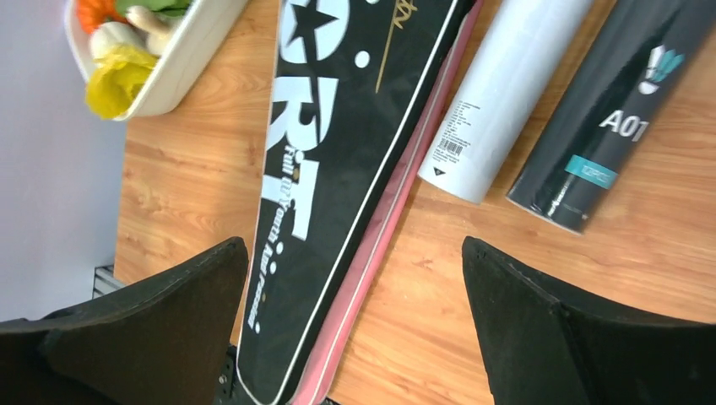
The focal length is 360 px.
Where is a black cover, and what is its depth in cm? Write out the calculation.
Location: (630, 72)
Edges: (574, 76), (651, 124)
Span in the image = √((651 - 574)² + (124 - 76)²) = 91 px
Real span ≈ 6.2 cm
Depth = focal length × real span / span in the image = 360 × 6.2 / 91 = 24.5 cm
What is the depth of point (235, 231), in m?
0.529
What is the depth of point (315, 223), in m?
0.380
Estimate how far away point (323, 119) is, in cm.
37.6
